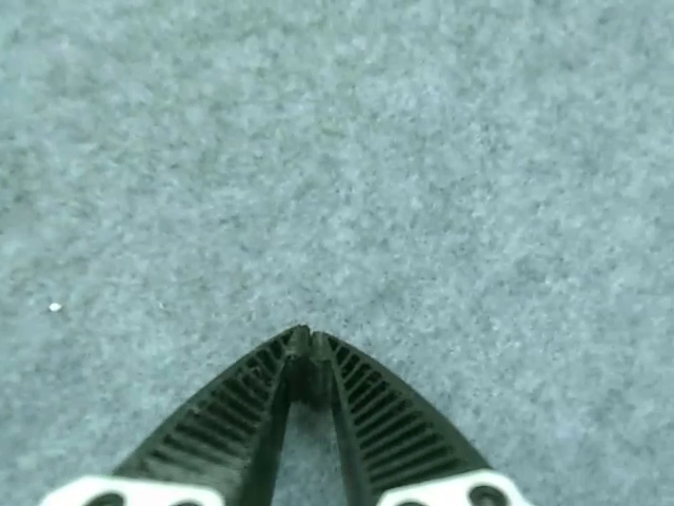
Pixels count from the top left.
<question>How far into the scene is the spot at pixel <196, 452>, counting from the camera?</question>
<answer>~8.2 centimeters</answer>
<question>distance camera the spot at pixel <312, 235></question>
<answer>~12.8 centimeters</answer>
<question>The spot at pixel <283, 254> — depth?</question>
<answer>~12.6 centimeters</answer>
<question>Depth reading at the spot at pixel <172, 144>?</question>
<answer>~12.1 centimeters</answer>
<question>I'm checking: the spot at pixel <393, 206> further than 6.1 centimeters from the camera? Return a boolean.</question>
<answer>True</answer>
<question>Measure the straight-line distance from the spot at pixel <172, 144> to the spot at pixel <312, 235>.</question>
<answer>~4.2 centimeters</answer>
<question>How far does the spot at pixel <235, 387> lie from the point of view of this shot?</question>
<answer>~9.9 centimeters</answer>
